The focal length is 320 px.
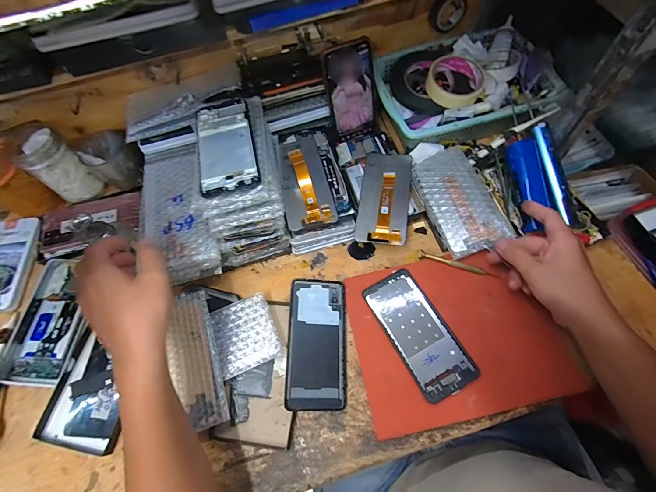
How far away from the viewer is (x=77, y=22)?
0.330m

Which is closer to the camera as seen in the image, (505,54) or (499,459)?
(499,459)

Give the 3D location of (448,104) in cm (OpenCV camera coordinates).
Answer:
(18.8, -22.1, 49.9)

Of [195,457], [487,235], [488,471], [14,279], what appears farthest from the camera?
[14,279]

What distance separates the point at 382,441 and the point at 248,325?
216mm

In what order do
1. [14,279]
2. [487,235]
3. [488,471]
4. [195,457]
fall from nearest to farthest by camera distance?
[195,457], [488,471], [487,235], [14,279]

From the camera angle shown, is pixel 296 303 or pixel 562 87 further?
pixel 562 87

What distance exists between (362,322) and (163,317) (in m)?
0.241

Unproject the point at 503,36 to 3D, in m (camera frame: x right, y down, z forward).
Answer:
(0.298, -0.356, 0.543)

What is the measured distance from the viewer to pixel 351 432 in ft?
1.248

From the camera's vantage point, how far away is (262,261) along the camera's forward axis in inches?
19.21

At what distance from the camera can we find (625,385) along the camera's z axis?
319mm

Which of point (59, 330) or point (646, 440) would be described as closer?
point (646, 440)

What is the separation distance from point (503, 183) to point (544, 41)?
531 mm

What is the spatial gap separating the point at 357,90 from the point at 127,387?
1.558 ft

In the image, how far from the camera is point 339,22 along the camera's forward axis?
0.487 m

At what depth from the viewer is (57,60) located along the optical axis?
36.7 centimetres

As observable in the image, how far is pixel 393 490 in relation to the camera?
43.3cm

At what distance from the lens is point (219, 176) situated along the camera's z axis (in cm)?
38.0

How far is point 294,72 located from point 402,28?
8.20 inches

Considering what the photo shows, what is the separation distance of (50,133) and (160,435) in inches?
17.91

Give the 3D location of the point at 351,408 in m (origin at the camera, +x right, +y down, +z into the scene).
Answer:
(0.029, 0.199, 0.392)

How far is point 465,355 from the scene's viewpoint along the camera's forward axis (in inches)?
15.49
